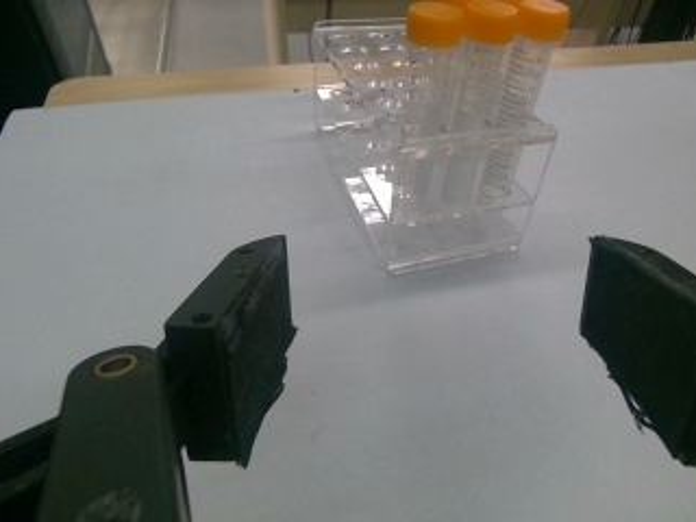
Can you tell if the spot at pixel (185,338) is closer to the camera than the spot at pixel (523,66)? yes
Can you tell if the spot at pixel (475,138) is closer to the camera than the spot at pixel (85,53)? yes
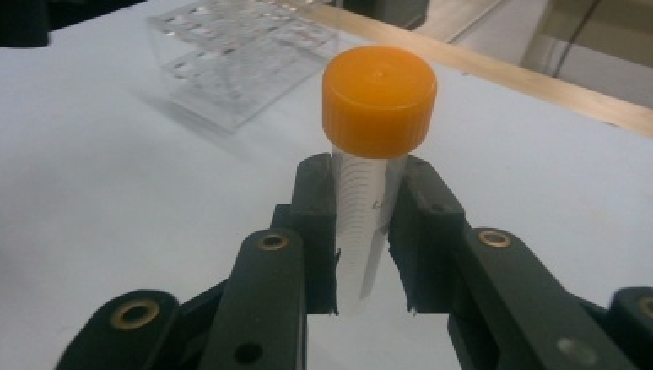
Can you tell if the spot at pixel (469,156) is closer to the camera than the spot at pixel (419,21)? yes
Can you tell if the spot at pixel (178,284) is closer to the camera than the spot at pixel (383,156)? no
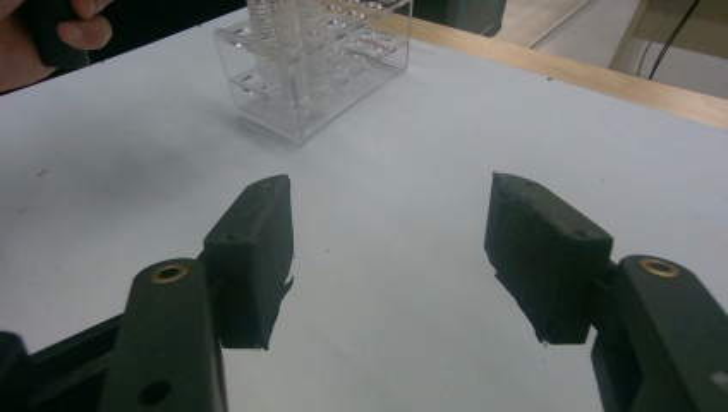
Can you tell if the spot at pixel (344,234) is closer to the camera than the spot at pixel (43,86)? yes
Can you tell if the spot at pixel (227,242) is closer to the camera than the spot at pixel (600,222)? yes
